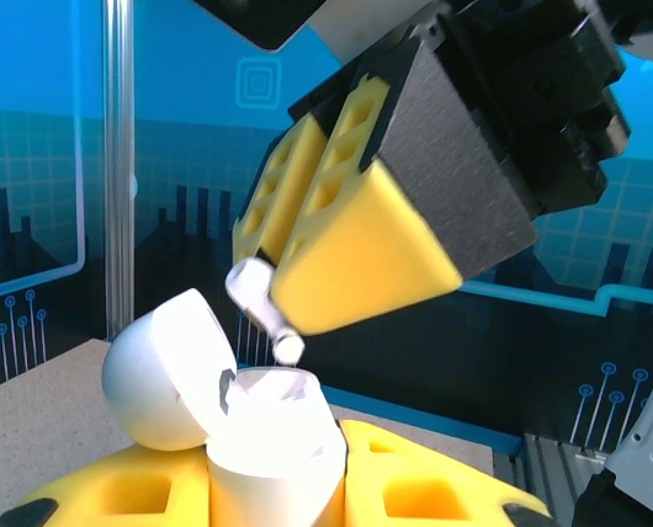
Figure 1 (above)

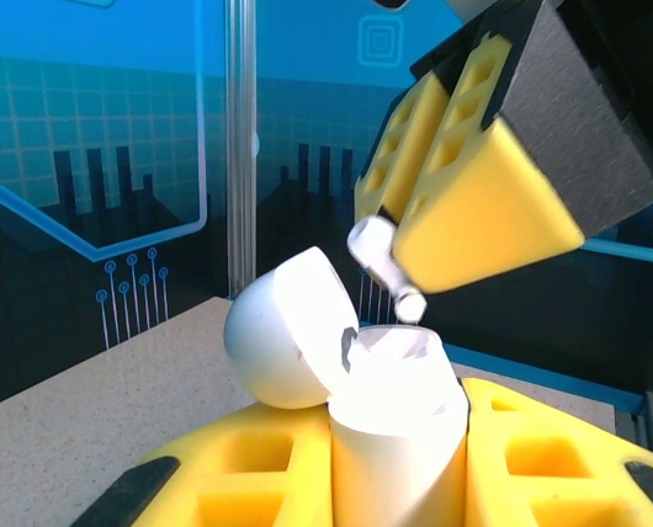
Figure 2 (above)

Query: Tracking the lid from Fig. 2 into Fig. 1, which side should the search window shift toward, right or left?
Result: left
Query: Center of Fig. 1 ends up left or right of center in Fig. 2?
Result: right
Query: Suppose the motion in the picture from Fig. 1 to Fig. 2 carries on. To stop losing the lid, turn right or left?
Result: right
